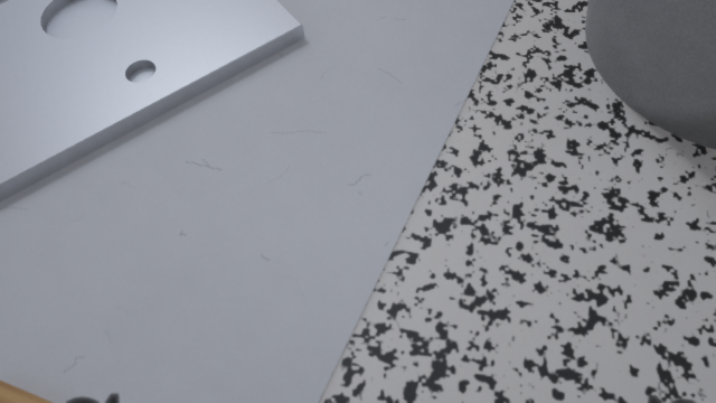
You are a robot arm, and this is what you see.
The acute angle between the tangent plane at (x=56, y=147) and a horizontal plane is 1 degree.
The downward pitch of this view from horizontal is 58 degrees.
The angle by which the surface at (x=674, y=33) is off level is 83 degrees.
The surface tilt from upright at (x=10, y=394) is 90 degrees.
